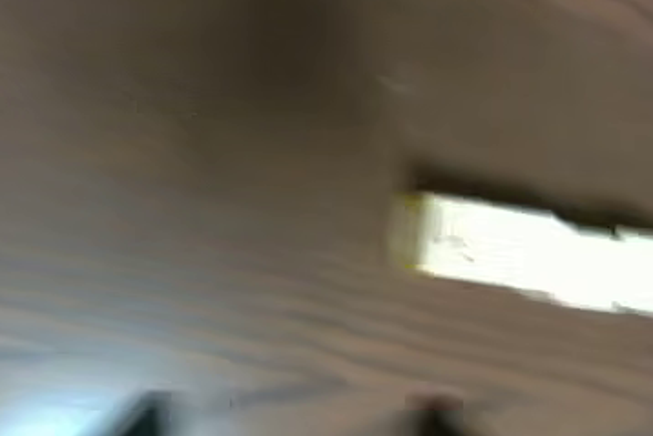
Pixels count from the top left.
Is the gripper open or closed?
Apparently open
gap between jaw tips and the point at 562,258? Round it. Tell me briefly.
0.19 metres away.
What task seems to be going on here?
Unclear, possibly reaching for an object
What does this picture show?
A blurry close view of a brownish wood-grained surface with a bright white strip-like object, yellowish at one end, on the right and dark shapes along the bottom edge.
